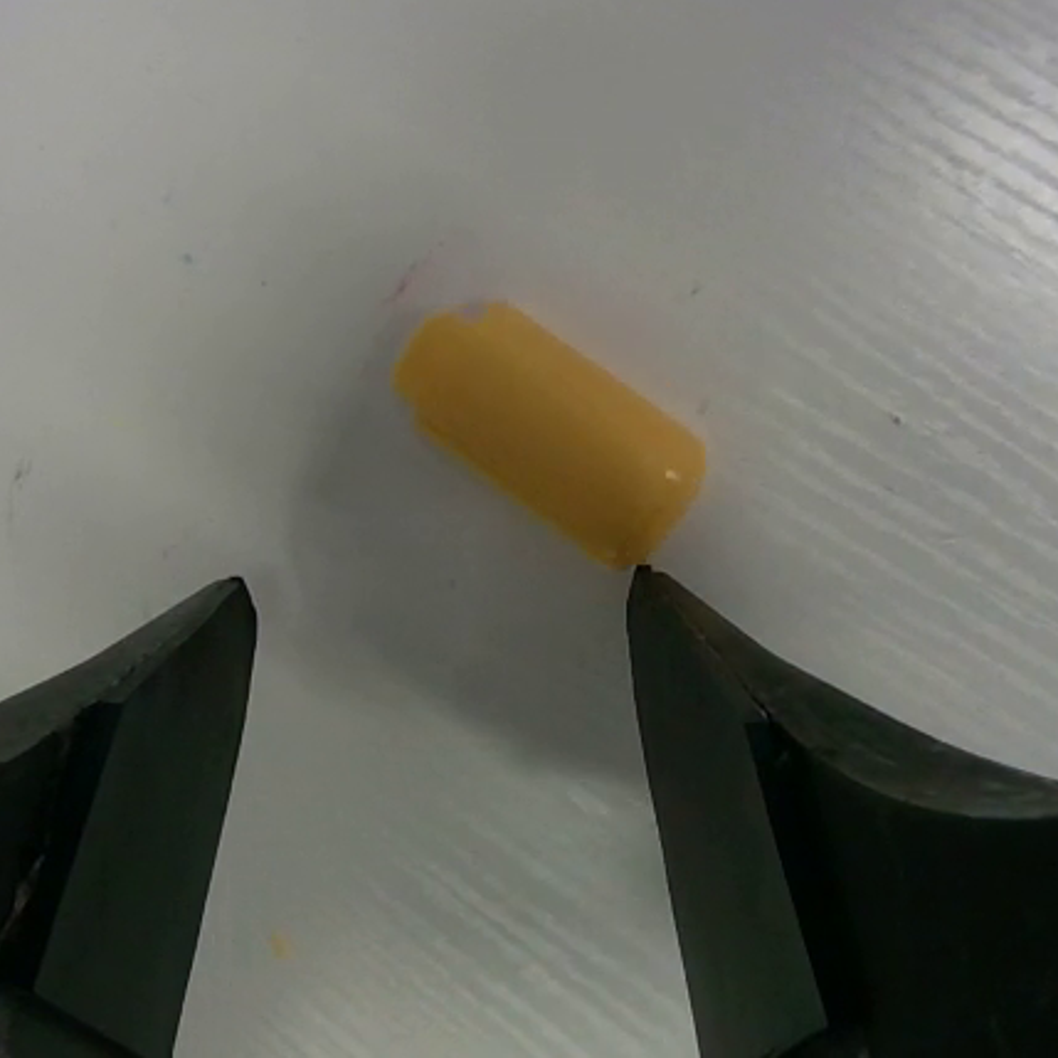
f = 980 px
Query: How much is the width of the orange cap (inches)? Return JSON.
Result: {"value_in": 0.9}
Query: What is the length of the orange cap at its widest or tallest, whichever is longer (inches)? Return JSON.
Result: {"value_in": 1.9}
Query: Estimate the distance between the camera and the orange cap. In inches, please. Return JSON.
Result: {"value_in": 5.7}
